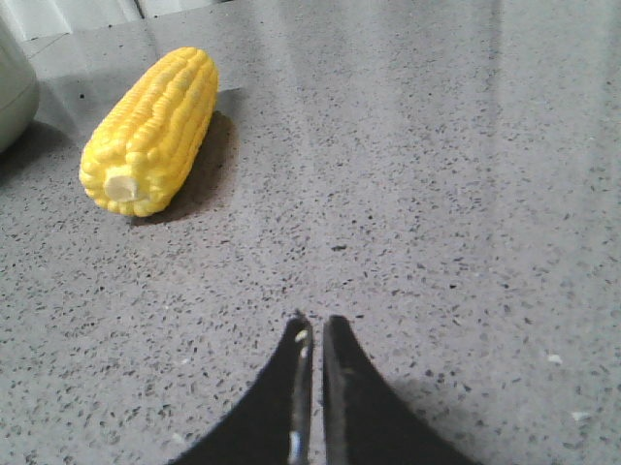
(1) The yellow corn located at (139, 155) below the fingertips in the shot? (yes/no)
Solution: No.
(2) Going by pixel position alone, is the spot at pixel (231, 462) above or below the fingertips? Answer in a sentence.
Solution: The spot at pixel (231, 462) appears below the fingertips in the photo.
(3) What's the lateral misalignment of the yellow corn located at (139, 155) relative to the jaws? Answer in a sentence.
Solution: Taken left-right from the claw, the yellow corn located at (139, 155) is located 7.9 centimetres to the left.
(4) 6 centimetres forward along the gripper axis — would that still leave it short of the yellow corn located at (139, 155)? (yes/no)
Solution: Yes.
